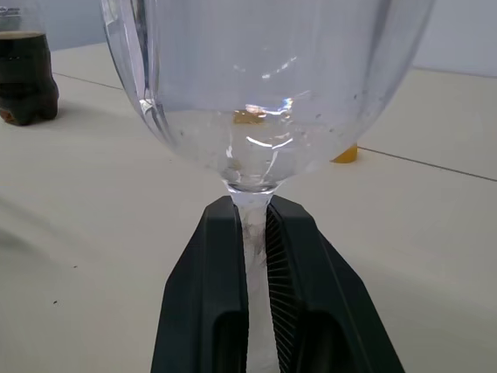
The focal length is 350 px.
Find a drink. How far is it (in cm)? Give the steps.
Location: (17, 56)
Opposite edges: (10, 32), (29, 122)
Size in the image = sqrt((29 - 10)**2 + (122 - 32)**2) = 92 px
True size ~ 8.5 cm
Distance = focal length * true size / size in the image = 350 * 8.5 / 92 = 32.3 cm
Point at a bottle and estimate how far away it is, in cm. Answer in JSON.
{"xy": [3, 14], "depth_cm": 31.3}
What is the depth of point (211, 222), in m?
0.079
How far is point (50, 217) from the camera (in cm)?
21.6
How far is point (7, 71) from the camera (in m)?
0.321
